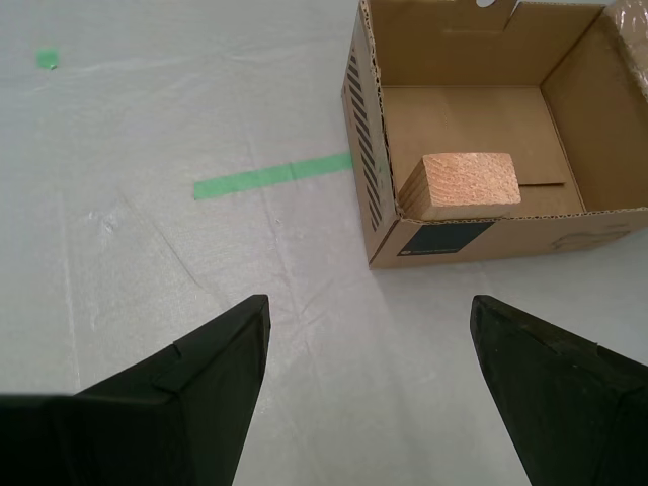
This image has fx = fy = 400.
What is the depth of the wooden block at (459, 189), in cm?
25.2
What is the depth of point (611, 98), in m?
0.355
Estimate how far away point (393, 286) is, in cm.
35.3
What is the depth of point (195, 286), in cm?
33.4
